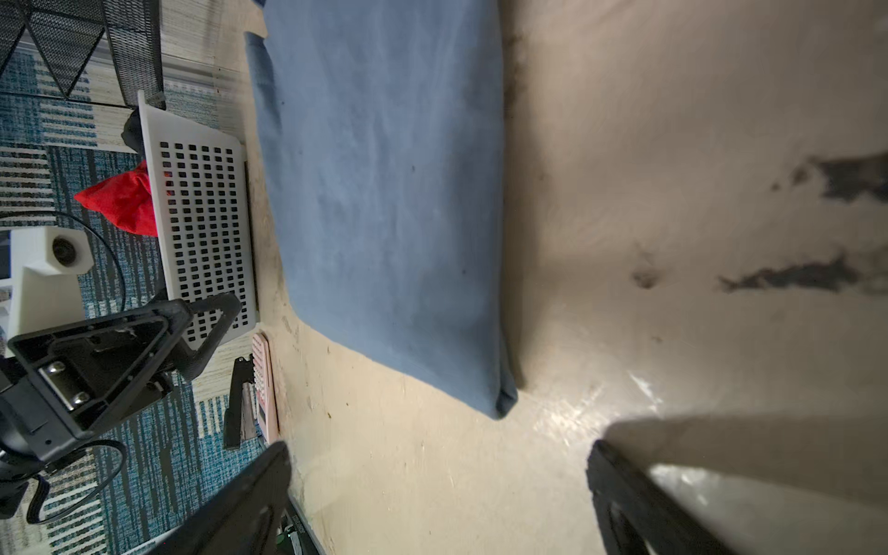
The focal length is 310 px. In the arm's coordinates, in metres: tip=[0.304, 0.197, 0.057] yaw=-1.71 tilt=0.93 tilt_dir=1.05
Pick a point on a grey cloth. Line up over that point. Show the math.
Grey cloth: at (377, 79)
Going straight down, the gripper lands at: (510, 408)
Offset right in the image ~ -0.056 m
Offset up in the image ~ 0.117 m
Image right, in the arm's axes = (cos(yaw), sin(yaw)) = (cos(-1.71), sin(-1.71)) = (-0.139, -0.990)
Image up, in the arm's axes = (-sin(yaw), cos(yaw)) = (0.990, -0.139)
Move = offset right * image right + offset up * image up = -0.056 * (-0.139, -0.990) + 0.117 * (0.990, -0.139) = (0.124, 0.039) m
Goal = tip + move = (0.304, 0.197) + (0.124, 0.039) = (0.428, 0.236) m
Distance to move = sqrt(0.124**2 + 0.039**2) = 0.130 m
Already lined up (within 0.02 m)? 0.130 >= 0.02, so no
